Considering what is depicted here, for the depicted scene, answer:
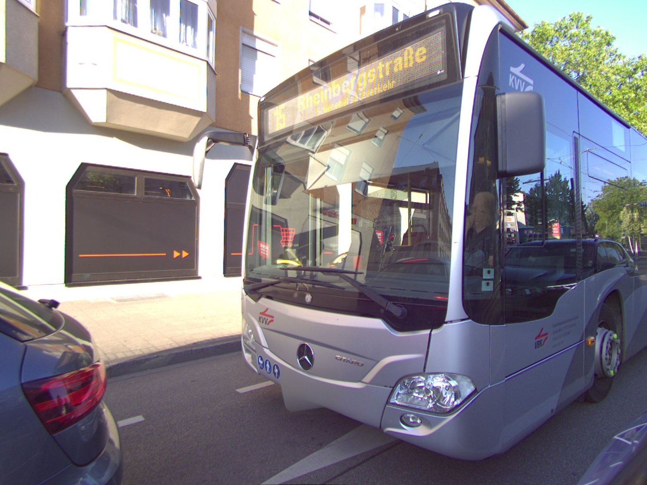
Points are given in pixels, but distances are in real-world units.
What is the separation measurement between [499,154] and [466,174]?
9.9 inches

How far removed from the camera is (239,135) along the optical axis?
13.0ft

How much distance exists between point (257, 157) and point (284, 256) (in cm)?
104

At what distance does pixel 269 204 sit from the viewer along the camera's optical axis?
4.17 metres

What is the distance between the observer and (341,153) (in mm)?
3309

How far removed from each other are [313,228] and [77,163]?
6.03m

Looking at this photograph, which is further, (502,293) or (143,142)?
(143,142)

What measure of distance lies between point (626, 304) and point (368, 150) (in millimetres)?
3283

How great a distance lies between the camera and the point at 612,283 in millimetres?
3849

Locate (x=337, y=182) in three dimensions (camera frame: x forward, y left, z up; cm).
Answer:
(328, -11, 48)

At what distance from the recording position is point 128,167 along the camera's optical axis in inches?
344

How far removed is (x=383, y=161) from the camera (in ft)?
9.76

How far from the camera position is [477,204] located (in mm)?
2319

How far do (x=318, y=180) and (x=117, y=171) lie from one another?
682 centimetres

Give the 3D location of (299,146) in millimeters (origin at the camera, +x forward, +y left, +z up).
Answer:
(3559, 214, 819)

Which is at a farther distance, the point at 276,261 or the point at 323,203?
the point at 323,203

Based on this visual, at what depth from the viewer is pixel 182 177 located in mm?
9570

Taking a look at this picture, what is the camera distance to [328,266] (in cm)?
293

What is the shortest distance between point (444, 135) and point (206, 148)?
2.28 meters

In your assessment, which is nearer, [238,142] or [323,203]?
[238,142]

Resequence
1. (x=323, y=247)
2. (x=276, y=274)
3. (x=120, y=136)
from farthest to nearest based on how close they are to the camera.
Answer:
(x=120, y=136) > (x=323, y=247) > (x=276, y=274)

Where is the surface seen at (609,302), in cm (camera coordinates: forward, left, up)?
(442, -303, -61)

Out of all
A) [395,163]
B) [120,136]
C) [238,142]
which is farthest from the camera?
[120,136]
